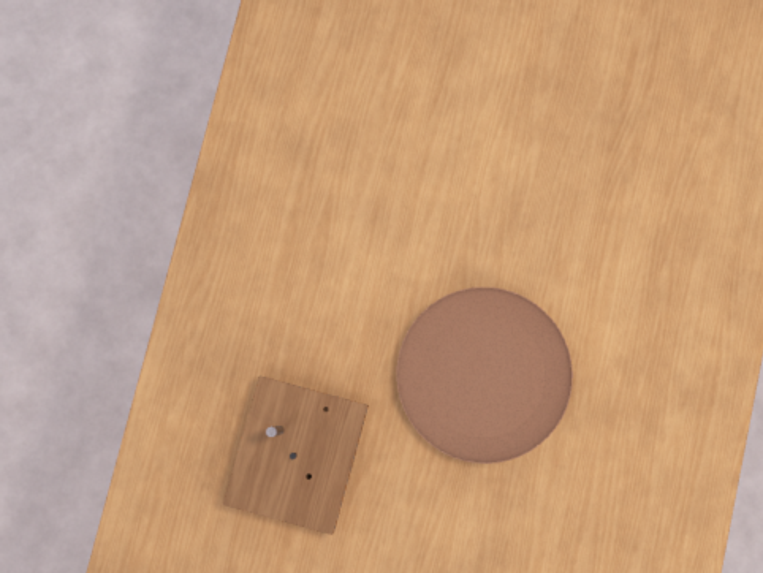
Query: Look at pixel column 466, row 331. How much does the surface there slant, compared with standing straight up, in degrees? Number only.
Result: 90
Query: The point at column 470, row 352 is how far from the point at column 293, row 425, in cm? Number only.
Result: 19.5
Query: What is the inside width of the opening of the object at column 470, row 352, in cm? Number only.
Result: 17.6
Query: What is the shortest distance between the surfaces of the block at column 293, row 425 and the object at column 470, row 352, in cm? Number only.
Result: 3.2
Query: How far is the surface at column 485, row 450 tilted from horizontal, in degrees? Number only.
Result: 29
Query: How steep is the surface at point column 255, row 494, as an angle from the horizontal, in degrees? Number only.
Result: 0
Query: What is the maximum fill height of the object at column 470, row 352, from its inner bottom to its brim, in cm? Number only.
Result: 1.6
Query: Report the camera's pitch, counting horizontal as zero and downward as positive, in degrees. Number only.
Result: 82
